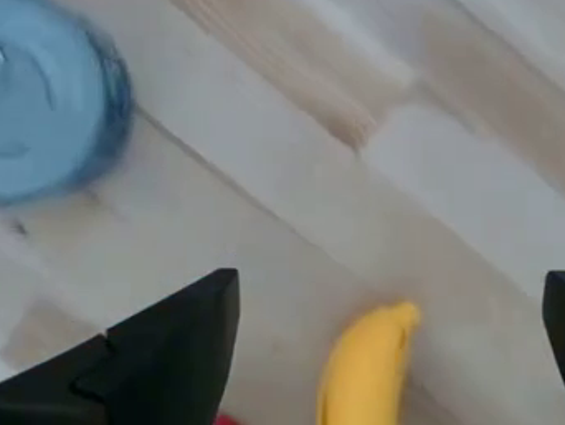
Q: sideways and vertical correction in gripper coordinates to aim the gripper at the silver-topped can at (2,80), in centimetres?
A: 14.3 cm left, 2.6 cm up
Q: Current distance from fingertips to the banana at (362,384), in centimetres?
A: ~13.1 cm
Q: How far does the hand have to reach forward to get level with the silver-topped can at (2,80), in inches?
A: ~4.5 in
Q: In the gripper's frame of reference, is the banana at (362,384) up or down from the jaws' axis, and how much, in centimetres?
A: 9.7 cm down
